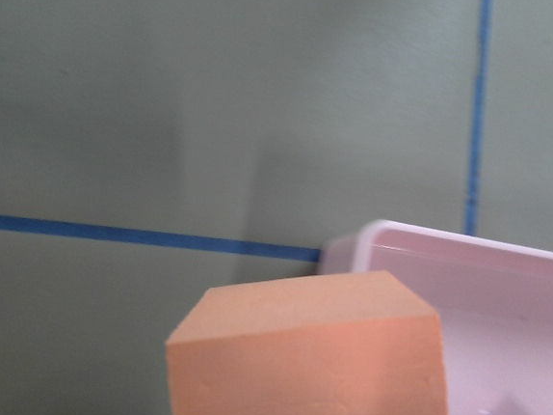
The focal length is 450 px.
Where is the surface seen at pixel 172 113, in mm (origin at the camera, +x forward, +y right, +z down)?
(323, -75, -68)

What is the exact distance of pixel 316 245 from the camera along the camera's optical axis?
33.5cm

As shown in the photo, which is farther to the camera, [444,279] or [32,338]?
[444,279]

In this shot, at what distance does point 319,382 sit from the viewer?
11.4 cm

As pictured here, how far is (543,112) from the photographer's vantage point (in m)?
0.378

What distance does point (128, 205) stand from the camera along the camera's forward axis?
12.35 inches

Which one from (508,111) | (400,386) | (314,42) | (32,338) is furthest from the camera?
(508,111)

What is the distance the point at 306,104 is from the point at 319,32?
0.193ft

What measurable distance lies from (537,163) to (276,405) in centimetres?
35.0

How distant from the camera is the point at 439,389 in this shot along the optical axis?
11.5 centimetres

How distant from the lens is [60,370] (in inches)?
11.76

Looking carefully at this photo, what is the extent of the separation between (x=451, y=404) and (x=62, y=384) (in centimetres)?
28.2

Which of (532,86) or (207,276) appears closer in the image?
(207,276)

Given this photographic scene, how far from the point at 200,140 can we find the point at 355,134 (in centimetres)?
11.8

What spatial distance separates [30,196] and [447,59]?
0.332m

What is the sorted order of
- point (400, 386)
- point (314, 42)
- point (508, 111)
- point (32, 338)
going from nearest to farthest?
point (400, 386) < point (32, 338) < point (314, 42) < point (508, 111)

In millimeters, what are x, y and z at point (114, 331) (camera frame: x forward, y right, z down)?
(306, -111, 85)

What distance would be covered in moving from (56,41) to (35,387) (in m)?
0.236

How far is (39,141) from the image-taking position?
0.306 meters

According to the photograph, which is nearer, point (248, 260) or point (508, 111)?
point (248, 260)

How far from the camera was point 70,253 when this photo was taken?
0.305 m

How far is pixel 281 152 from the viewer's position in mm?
336

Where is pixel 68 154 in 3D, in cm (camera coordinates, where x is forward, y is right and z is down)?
(30.9, -14.3, -3.6)
